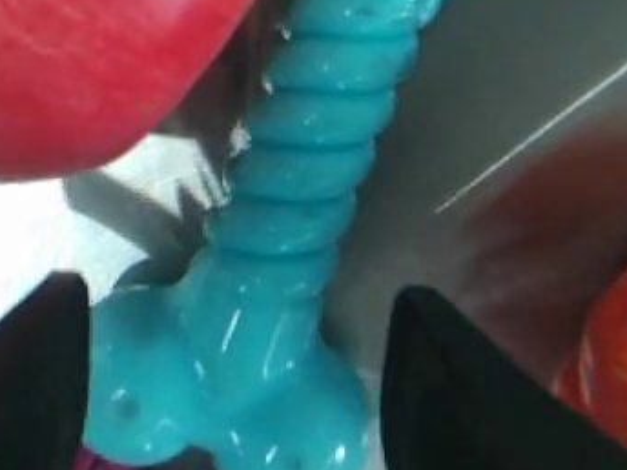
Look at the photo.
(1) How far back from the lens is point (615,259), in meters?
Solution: Approximately 0.181 meters.
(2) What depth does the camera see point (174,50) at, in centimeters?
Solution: Approximately 10.1 centimeters.
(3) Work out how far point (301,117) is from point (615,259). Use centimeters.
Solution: Approximately 7.4 centimeters.
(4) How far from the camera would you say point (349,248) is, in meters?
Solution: Approximately 0.178 meters.
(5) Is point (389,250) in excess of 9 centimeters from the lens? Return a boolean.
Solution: True
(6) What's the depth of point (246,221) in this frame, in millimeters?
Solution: Approximately 146 millimeters.
